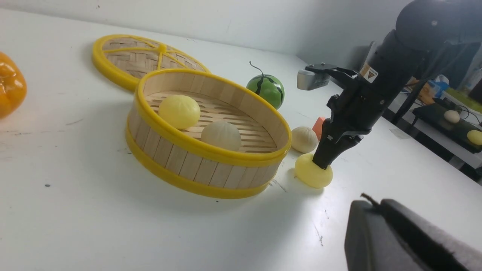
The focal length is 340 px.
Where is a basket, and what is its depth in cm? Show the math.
Pixel: (213, 171)
Opposite edges: (132, 105), (279, 164)
Apparent size = √((279 − 132)² + (164 − 105)²) = 158 px
Real size ≈ 19.9 cm
Distance = focal length × real size / apparent size = 340 × 19.9 / 158 = 42.8 cm
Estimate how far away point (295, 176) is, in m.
0.530
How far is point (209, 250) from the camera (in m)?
0.348
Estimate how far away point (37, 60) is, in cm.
51.5
